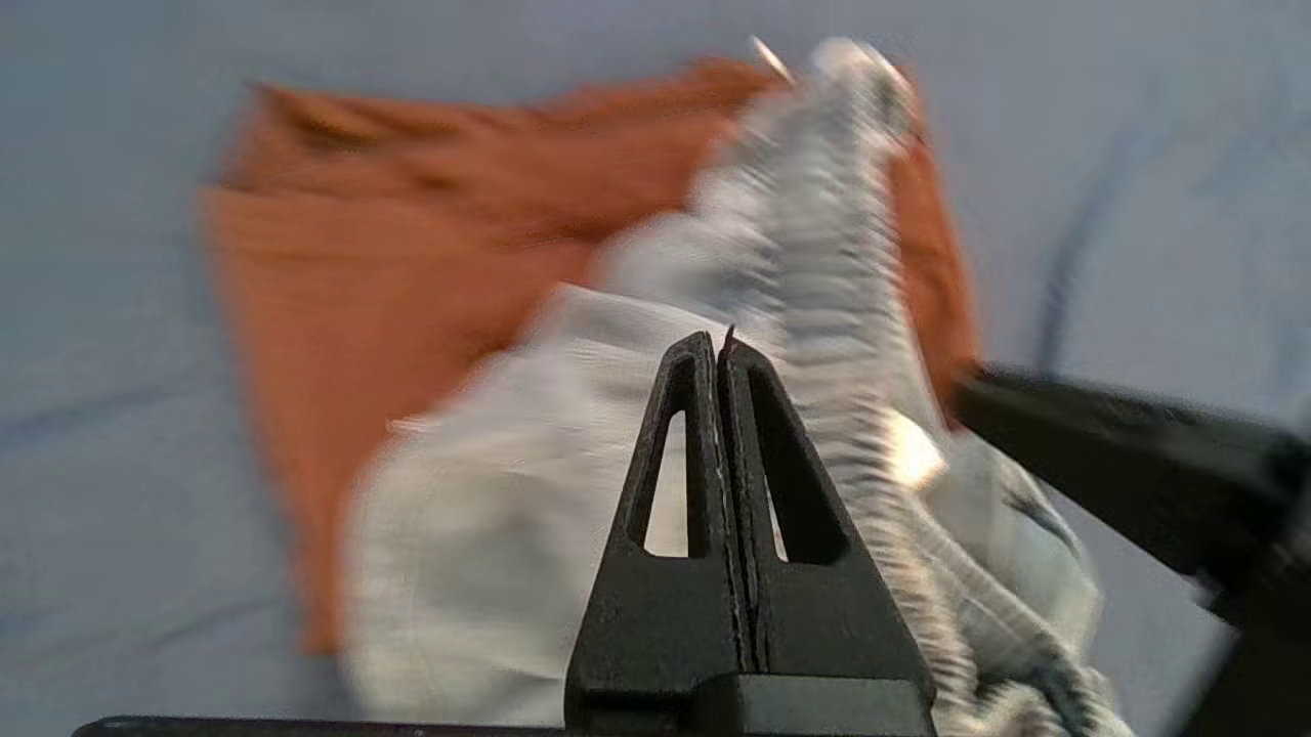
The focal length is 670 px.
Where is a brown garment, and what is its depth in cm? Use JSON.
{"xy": [407, 213], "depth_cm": 25.6}
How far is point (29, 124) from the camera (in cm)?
23.0
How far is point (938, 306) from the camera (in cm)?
30.9
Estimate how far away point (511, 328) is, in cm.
25.9
